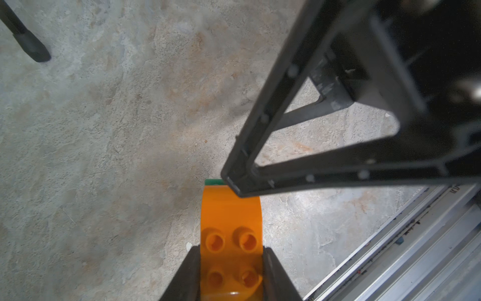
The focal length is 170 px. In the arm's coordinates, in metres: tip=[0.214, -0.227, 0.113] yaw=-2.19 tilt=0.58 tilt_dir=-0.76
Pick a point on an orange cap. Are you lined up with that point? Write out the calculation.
Orange cap: at (230, 229)
Spot straight below the gripper: (234, 253)
Offset right in the image ≈ -0.003 m
Offset up in the image ≈ 0.018 m
Image right, in the arm's axes = (cos(yaw), sin(yaw)) = (cos(-2.19), sin(-2.19)) = (-0.580, -0.814)
Image up, in the arm's axes = (-sin(yaw), cos(yaw)) = (0.814, -0.580)
Move = offset right × image right + offset up × image up = -0.003 × (-0.580, -0.814) + 0.018 × (0.814, -0.580) = (0.016, -0.008) m
New position = tip + move = (0.214, -0.227) + (0.016, -0.008) = (0.230, -0.235) m
Distance to move = √(0.016² + (-0.008)²) = 0.018 m
Lined up (within 0.02 m)? 0.018 < 0.02, so yes
